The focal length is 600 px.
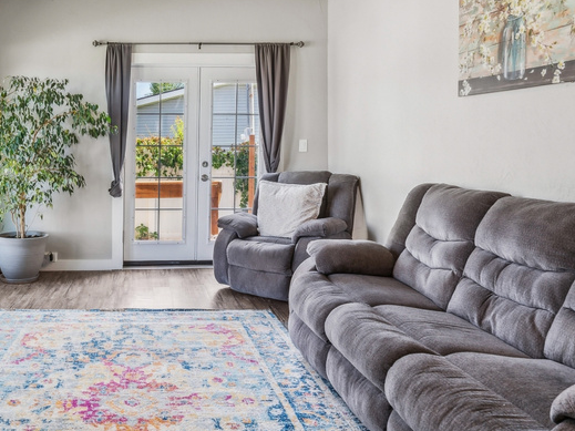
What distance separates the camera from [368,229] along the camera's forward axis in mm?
4926

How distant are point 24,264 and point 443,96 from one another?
3.52 metres

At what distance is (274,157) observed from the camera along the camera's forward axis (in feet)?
18.2

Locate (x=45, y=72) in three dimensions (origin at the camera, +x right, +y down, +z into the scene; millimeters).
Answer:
(-2225, -1313, 5147)

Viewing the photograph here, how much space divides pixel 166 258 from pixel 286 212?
147 centimetres

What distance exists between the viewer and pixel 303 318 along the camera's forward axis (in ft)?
10.1

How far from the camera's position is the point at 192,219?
5746mm

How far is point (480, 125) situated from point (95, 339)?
2.48 metres

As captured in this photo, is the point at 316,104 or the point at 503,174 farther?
the point at 316,104

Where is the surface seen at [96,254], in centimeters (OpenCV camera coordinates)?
(-179, 37, 544)

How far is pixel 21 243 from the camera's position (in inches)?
189

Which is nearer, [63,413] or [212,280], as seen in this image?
[63,413]

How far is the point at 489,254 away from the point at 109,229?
3.65 meters

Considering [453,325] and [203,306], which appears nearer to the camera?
[453,325]

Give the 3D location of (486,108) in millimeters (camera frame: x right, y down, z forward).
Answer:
(1027, -574, 3293)

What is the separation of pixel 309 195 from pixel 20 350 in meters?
2.58

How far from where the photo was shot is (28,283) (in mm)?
4865

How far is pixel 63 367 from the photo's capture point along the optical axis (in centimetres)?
302

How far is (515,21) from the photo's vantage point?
2.99m

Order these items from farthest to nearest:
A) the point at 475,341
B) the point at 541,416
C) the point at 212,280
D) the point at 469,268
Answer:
the point at 212,280 → the point at 469,268 → the point at 475,341 → the point at 541,416

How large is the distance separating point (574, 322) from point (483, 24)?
168 centimetres

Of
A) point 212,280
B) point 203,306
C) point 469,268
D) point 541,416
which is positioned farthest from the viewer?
point 212,280

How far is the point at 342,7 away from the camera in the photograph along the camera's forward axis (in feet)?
17.2
